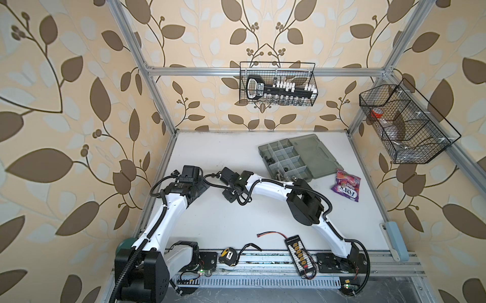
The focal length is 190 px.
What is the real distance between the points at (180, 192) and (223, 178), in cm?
22.3
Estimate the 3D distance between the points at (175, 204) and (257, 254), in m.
0.454
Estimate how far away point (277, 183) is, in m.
0.610
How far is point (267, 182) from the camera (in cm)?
64.6
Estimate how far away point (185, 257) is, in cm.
60.5
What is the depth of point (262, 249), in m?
0.782
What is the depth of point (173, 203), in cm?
53.2
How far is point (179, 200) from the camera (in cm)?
54.2
